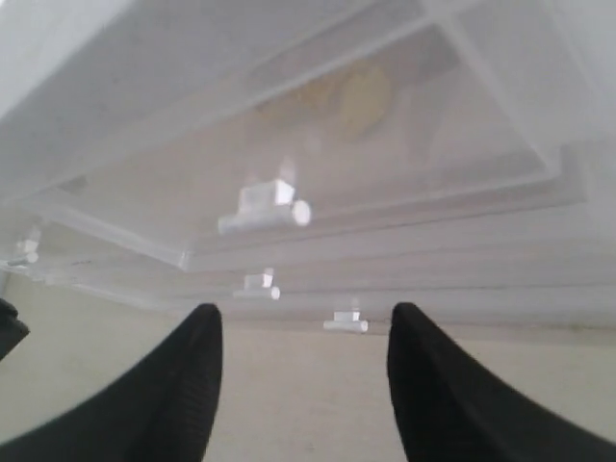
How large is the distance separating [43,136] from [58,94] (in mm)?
21

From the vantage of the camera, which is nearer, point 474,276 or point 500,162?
point 500,162

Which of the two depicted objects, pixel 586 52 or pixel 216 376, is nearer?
pixel 586 52

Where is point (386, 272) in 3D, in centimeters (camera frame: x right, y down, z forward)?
(3.4, 2.6, 19.9)

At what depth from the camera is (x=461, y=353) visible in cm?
9.0

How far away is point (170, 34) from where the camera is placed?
65mm

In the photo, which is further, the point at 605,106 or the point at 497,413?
the point at 605,106

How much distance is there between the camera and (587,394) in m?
0.217

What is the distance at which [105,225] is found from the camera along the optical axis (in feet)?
0.587

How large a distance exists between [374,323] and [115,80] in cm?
24.2

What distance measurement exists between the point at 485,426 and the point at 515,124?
0.201 ft

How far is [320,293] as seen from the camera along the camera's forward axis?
24.8 centimetres

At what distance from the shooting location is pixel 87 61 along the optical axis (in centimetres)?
7.3

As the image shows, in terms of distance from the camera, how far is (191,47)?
2.66 inches

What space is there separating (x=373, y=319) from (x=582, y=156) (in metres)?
0.191

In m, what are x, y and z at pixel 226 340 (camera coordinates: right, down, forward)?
(-0.067, 0.108, 0.400)

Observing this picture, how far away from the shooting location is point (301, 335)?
13.60 inches

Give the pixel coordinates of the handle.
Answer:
[265,202]
